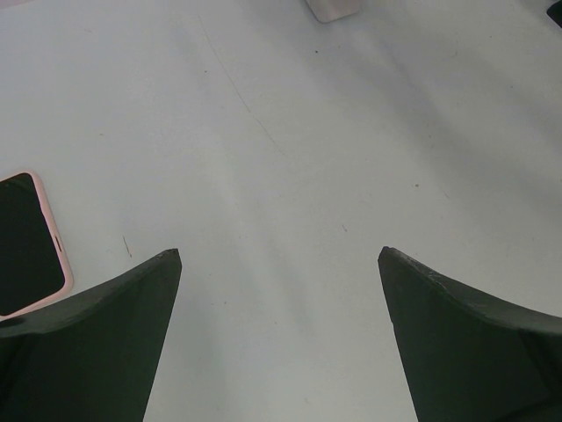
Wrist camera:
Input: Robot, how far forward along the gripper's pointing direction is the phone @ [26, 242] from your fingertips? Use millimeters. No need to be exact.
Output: 125
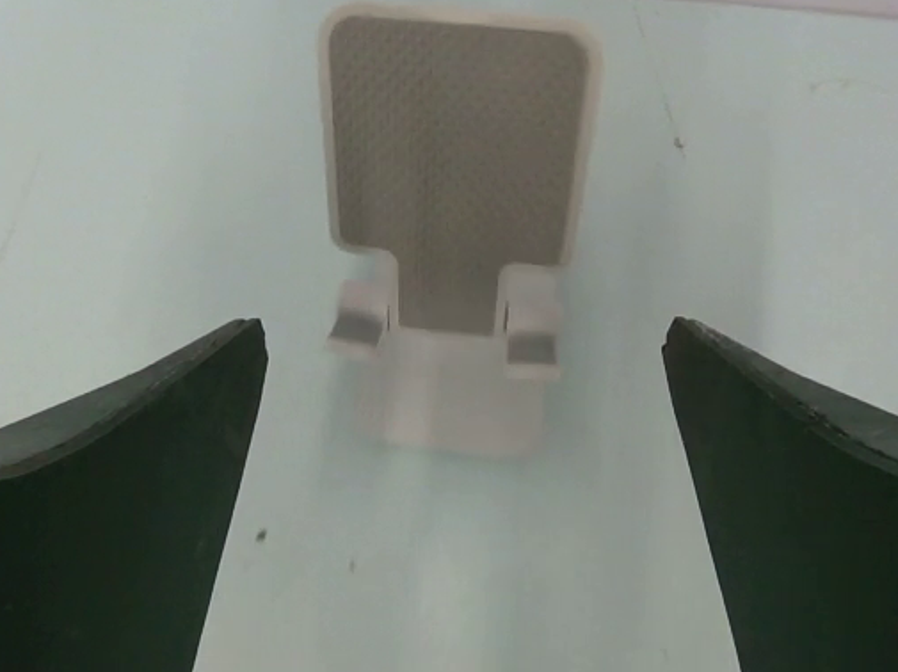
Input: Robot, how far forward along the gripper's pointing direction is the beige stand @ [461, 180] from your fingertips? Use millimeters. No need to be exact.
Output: 41
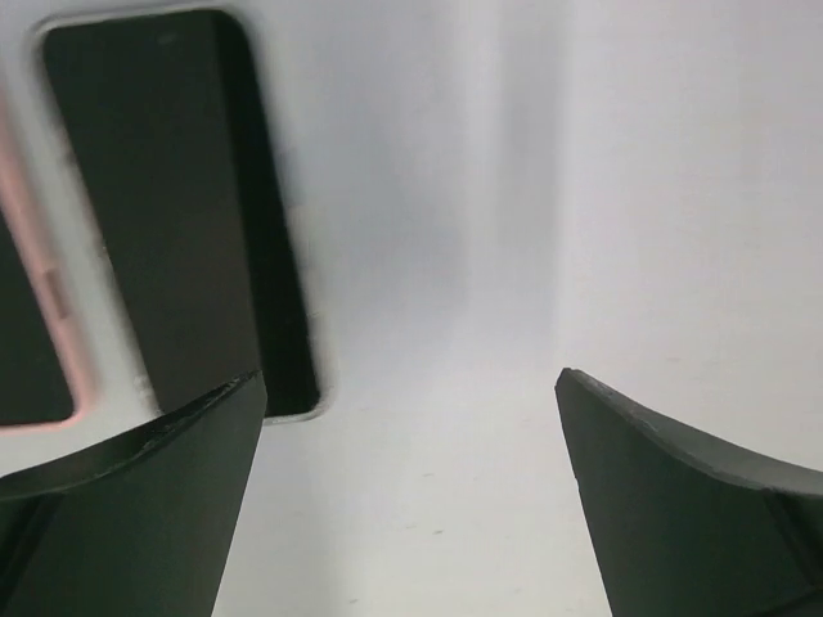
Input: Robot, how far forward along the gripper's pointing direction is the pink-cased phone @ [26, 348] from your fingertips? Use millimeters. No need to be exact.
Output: 26
